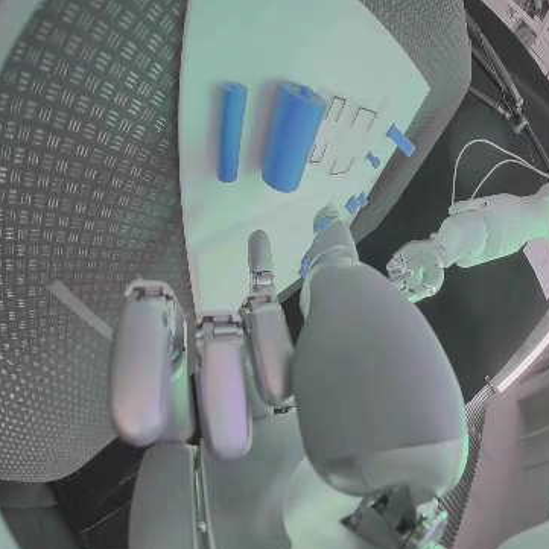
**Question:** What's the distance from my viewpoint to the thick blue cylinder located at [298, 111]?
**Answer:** 4.2 inches

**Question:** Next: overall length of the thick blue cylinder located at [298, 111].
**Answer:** 2.4 inches

